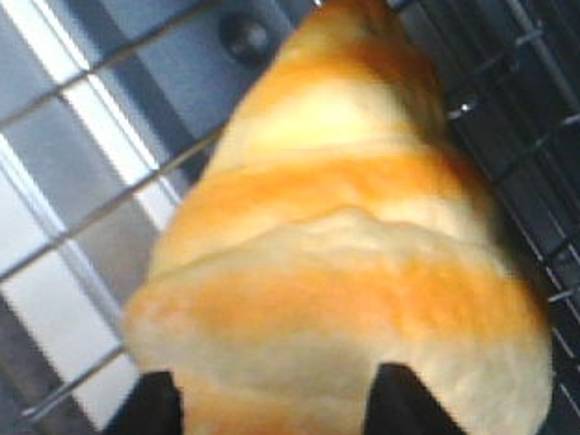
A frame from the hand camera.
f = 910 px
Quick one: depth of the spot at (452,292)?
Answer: The range from the camera to the spot at (452,292) is 14.8 cm.
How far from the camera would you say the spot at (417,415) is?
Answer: The range from the camera to the spot at (417,415) is 9.9 cm.
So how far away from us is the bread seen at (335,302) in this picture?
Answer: In camera coordinates, the bread seen at (335,302) has a depth of 14.3 cm.
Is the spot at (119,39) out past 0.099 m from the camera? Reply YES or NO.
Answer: YES
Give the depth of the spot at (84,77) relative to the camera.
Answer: The distance from the camera to the spot at (84,77) is 21.4 cm.
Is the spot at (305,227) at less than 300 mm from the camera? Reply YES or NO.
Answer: YES
